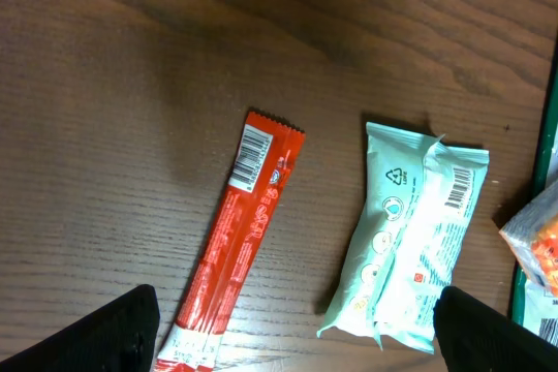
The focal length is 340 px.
Query: State whether the red stick pack at <272, 141> appears to the left or right of the gripper in the photo.
Result: Left
Query: Does going left move the gripper toward the pale green pack at <426, 175>? (Y/N)
Result: N
